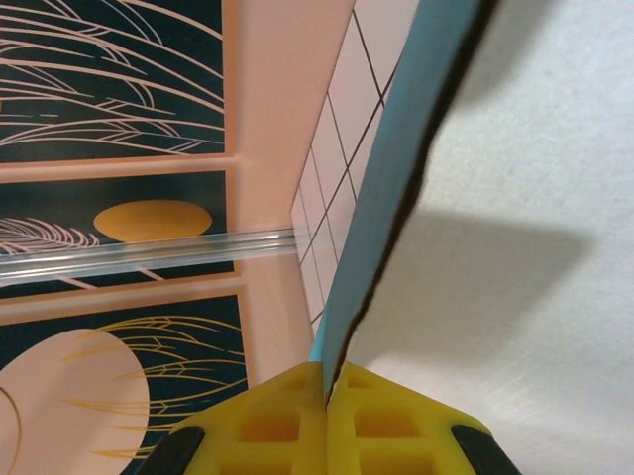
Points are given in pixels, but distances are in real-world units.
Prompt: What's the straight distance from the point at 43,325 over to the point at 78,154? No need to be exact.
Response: Around 37cm.

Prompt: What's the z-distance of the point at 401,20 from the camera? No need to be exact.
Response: About 26cm from the camera.

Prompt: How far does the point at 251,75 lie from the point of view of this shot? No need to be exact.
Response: Roughly 39cm.

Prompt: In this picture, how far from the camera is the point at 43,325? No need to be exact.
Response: 65cm, roughly.

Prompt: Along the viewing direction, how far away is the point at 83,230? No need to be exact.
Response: Around 61cm.

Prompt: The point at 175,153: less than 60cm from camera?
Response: yes

